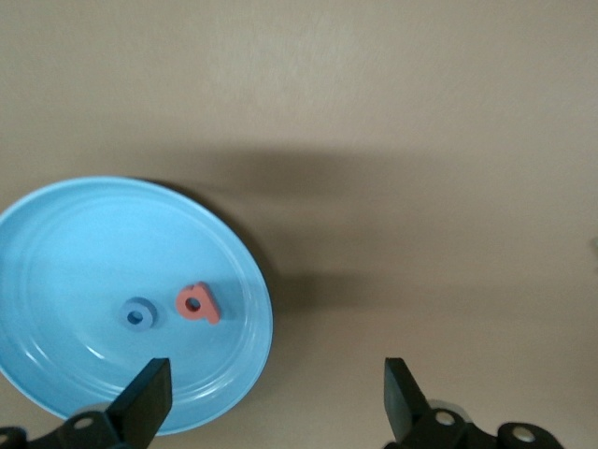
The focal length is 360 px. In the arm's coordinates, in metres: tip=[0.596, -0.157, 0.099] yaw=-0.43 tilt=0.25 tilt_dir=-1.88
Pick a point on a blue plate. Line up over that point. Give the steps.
Blue plate: pixel (100, 253)
Where the gripper would land: (282, 268)
Gap right in the picture ≈ -0.124 m
Gap up in the picture ≈ 0.018 m
Picture right, in the arm's axes = (cos(yaw), sin(yaw)) = (cos(-0.43), sin(-0.43)) = (0.909, -0.417)
Picture up, in the arm's axes = (-sin(yaw), cos(yaw)) = (0.417, 0.909)
Move = gap right * picture right + gap up * picture up = -0.124 * (0.909, -0.417) + 0.018 * (0.417, 0.909) = (-0.105, 0.068) m
Target = tip + move = (0.596, -0.157) + (-0.105, 0.068) = (0.491, -0.089) m
Distance to move = sqrt((-0.105)^2 + 0.068^2) = 0.125 m
Lined up before moving (within 0.02 m)? 0.125 >= 0.02, so no
